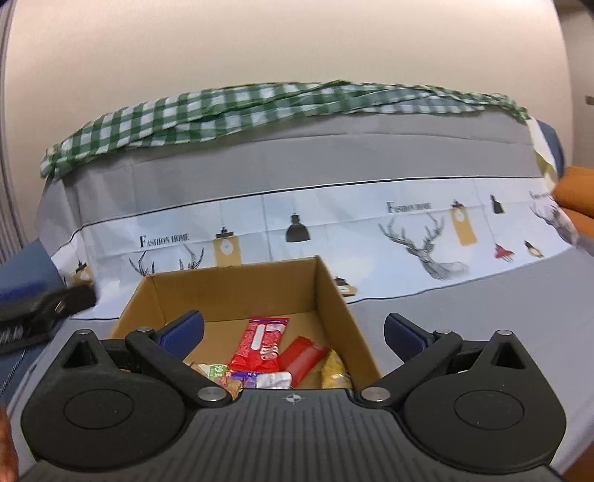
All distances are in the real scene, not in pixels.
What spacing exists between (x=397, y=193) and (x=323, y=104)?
0.969 feet

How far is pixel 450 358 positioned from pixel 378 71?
2.923 feet

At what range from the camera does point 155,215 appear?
24.25 inches

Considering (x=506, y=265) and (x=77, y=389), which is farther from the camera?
(x=506, y=265)

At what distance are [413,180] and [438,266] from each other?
0.785 feet

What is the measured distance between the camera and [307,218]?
654 millimetres

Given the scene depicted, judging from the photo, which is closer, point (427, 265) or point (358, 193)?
point (427, 265)

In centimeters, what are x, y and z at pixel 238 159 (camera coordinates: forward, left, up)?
(62.5, 13.2, 21.4)

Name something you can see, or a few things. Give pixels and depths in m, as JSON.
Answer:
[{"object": "red wafer pack", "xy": [260, 343], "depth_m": 0.371}, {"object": "red bar", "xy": [302, 357], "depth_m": 0.348}, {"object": "yellow packet", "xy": [334, 370], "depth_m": 0.296}]

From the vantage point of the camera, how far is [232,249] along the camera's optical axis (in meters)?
0.64

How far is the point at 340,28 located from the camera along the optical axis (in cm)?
65.9

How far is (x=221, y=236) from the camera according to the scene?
63.6cm

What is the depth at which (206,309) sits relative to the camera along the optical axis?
0.44m

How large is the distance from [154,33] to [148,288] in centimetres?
79.1

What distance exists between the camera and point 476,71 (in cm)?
73.7

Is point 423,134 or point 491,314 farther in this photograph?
point 423,134

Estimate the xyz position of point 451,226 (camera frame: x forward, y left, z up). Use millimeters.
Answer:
(660, -422, 62)

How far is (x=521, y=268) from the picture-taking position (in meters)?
0.55
